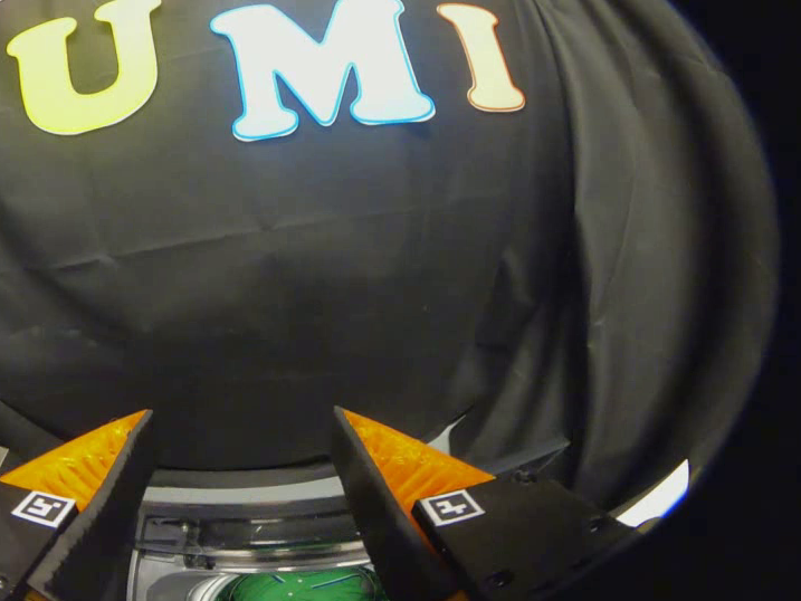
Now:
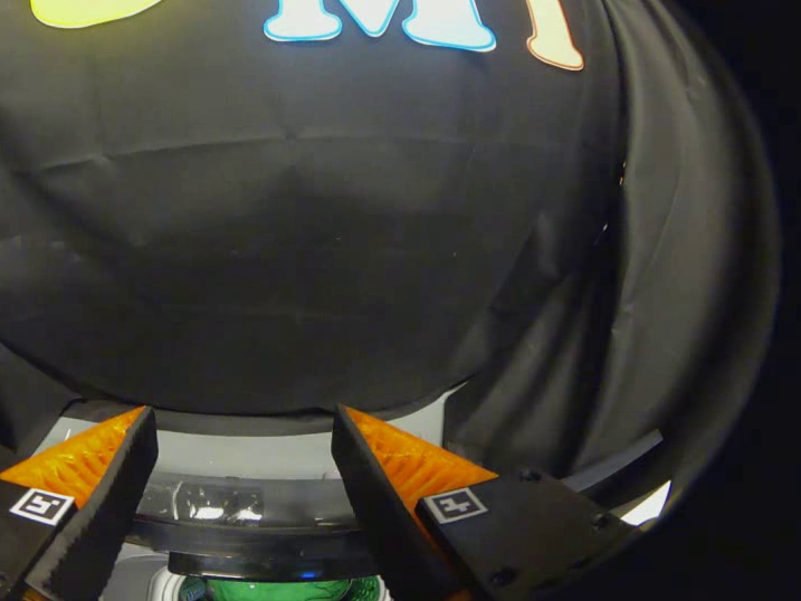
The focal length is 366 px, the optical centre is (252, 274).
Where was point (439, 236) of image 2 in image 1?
[409, 293]
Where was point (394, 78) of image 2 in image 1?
[348, 161]
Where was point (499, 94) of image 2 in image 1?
[445, 155]
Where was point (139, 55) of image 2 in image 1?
[128, 163]
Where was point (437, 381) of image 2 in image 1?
[438, 417]
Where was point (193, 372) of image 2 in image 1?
[208, 437]
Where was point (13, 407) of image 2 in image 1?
hidden
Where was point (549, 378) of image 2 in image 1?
[540, 398]
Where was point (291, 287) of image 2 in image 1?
[285, 354]
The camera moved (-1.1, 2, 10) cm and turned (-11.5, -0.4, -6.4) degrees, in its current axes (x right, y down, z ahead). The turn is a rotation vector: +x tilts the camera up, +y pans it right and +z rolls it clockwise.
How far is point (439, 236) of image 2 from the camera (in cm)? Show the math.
Same point in image 1: (409, 293)
Lens distortion: too large to triangulate
Estimated depth ≈ 60.7 cm
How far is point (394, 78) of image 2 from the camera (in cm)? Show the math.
Same point in image 1: (348, 161)
Lens distortion: too large to triangulate
Estimated depth ≈ 44.0 cm
